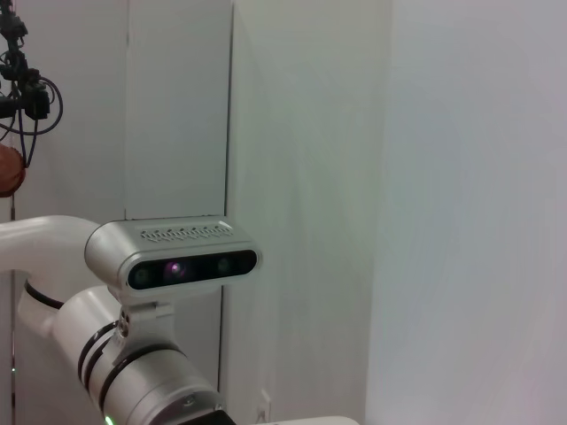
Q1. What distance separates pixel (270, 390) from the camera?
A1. About 1694 millimetres

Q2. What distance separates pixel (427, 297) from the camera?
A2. About 690 millimetres

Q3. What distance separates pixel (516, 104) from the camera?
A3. About 566 millimetres

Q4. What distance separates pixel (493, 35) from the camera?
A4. About 601 millimetres

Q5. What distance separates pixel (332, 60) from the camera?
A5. About 1347 millimetres

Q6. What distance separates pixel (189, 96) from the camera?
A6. About 2105 millimetres

